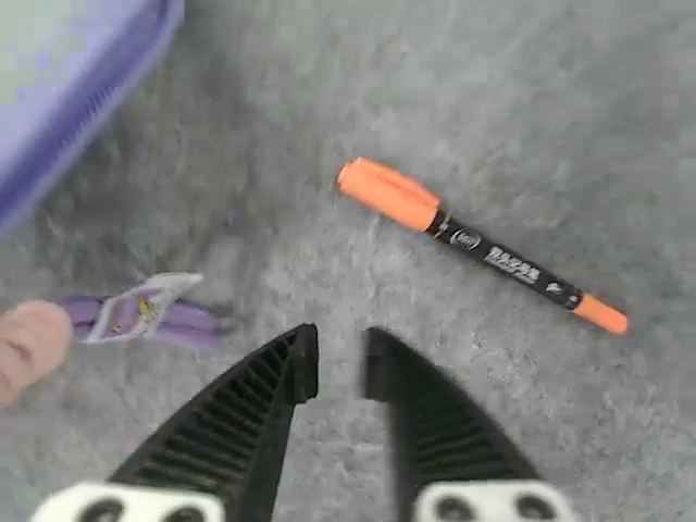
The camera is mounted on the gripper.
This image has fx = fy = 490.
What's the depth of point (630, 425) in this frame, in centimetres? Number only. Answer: 23.0
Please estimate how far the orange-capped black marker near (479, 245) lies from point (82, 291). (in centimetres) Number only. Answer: 16.0
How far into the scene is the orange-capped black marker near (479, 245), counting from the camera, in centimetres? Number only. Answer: 19.9
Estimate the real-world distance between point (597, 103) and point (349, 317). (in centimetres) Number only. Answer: 13.7
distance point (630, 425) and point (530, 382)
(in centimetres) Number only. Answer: 5.5
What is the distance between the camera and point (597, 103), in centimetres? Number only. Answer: 20.5
